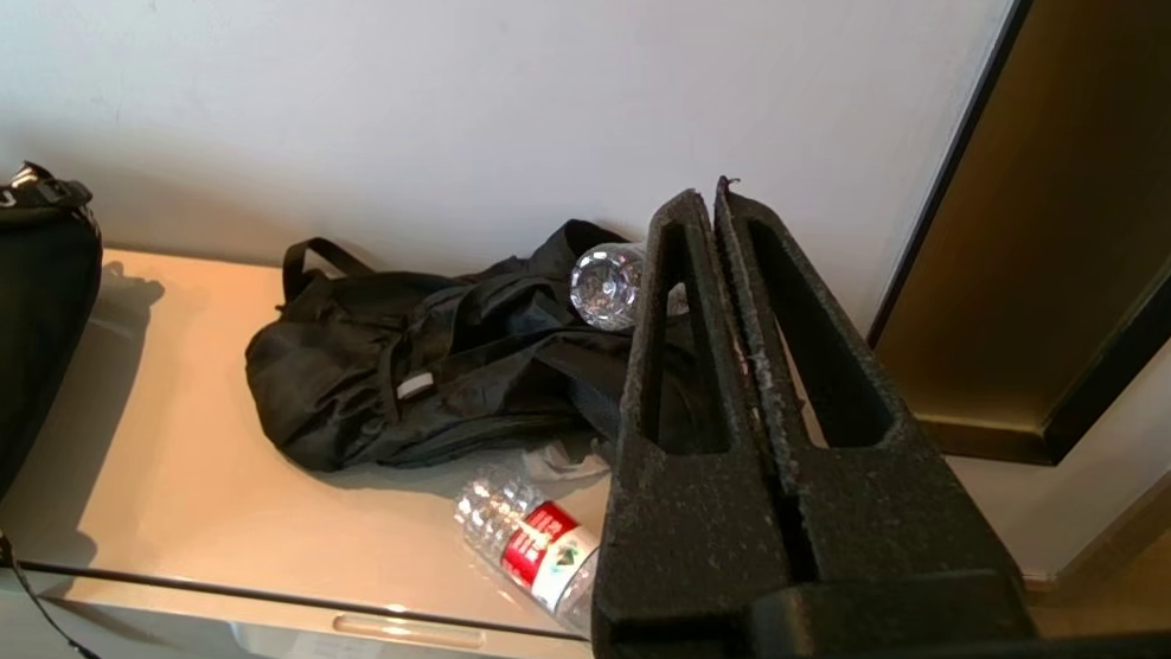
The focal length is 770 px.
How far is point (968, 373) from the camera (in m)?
0.95
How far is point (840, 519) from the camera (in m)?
0.07
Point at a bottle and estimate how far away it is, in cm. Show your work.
Pixel: (523, 532)
Edge pixels: (510, 580), (566, 512)
Apparent size = √((566 - 510)² + (580 - 512)²) = 88 px
True size ≈ 6.9 cm
Depth = focal length × true size / apparent size = 770 × 6.9 / 88 = 60.4 cm
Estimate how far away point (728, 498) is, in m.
0.08
